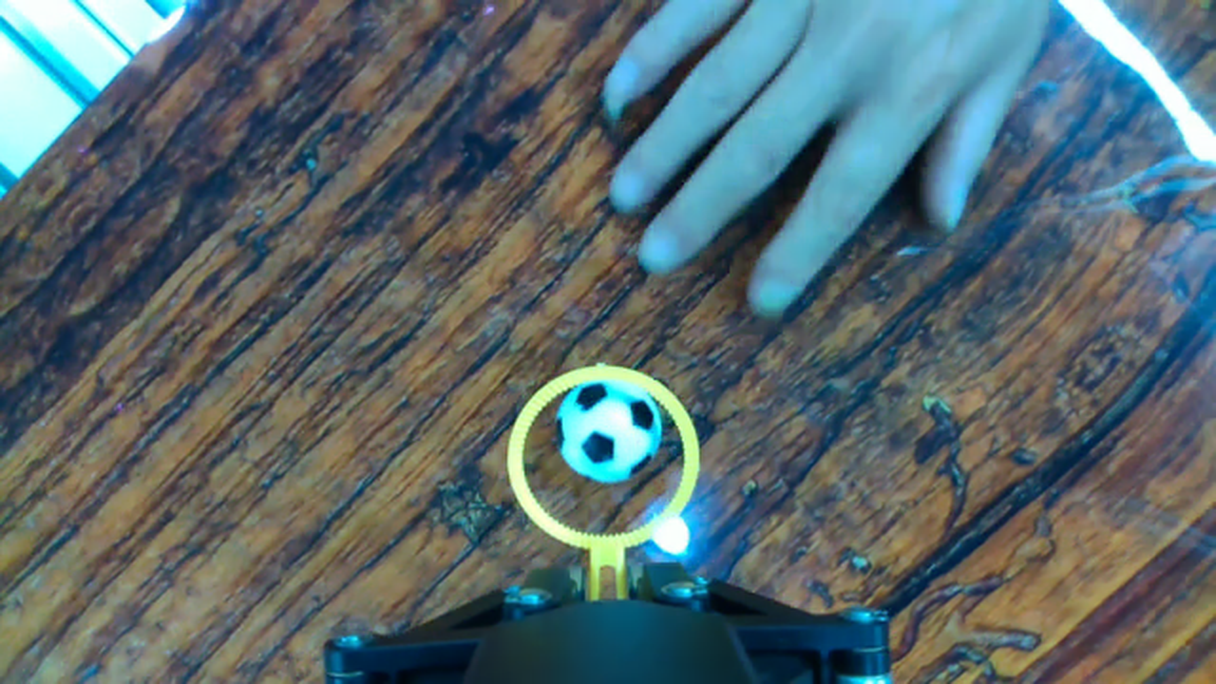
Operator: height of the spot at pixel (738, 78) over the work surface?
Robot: ~4.4 cm.
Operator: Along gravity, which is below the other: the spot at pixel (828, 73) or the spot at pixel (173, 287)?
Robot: The spot at pixel (173, 287).
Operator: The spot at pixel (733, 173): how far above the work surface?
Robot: ~4.3 cm.
